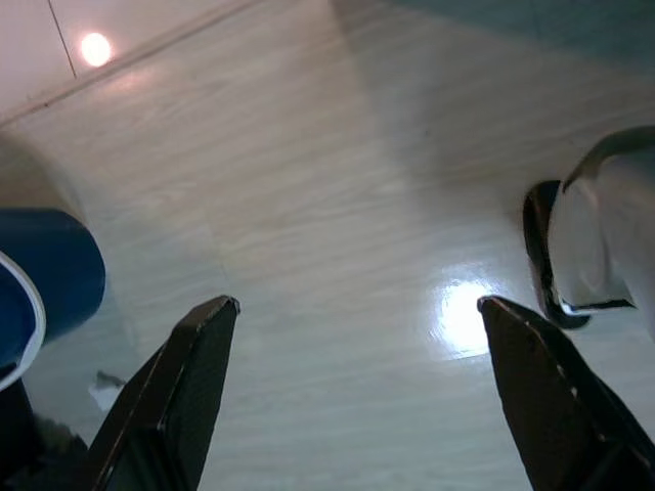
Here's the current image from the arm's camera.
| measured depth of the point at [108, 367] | 29 inches |
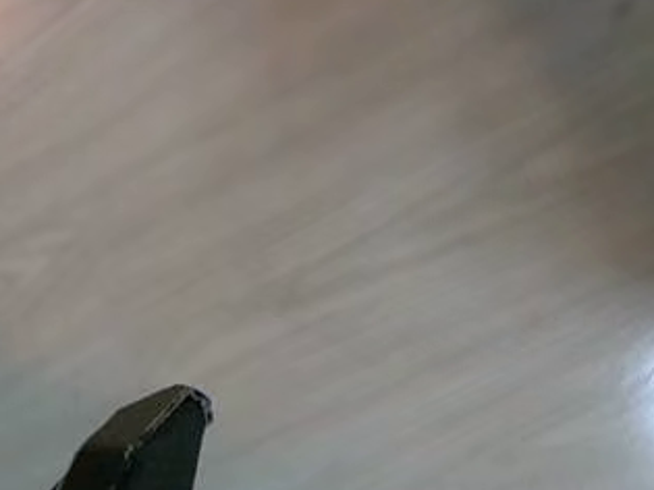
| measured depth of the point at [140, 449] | 3 inches |
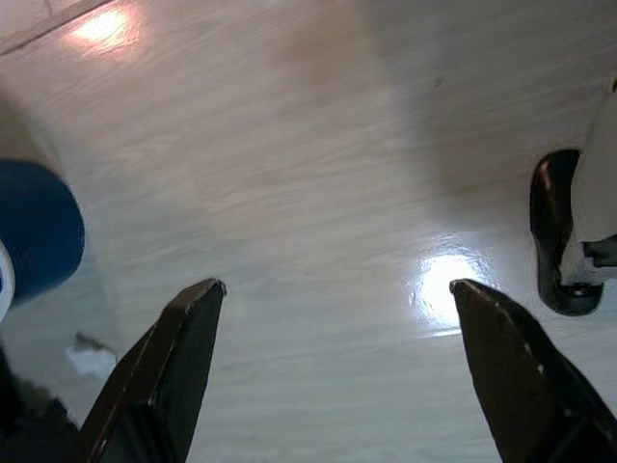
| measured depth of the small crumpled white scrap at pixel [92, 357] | 28 inches |
